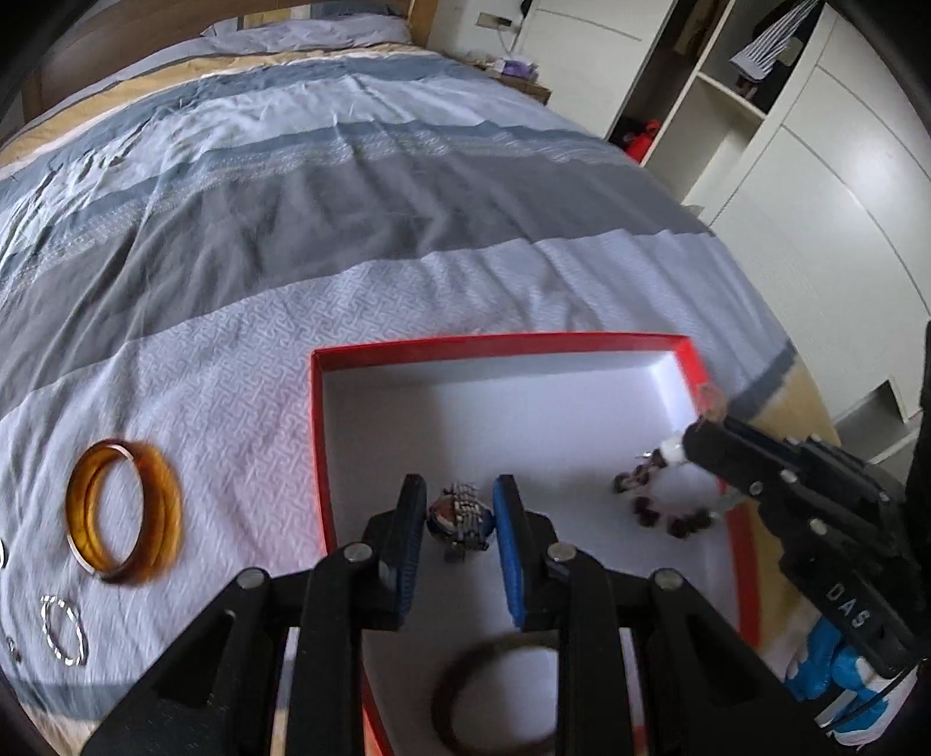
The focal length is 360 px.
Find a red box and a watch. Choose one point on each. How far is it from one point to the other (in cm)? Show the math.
Red box: pixel (317, 442), depth ≈ 11.7 cm
Watch: pixel (463, 518), depth ≈ 11.9 cm
Difference across the image ≈ 5.7 cm
Depth difference = 11.9 - 11.7 = 0.2 cm
Straight-line distance = √(difference across the image² + depth difference²) = √(5.7² + 0.2²) = 5.7 cm
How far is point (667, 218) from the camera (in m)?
0.349
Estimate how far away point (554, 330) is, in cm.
20.6
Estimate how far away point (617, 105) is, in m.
0.926
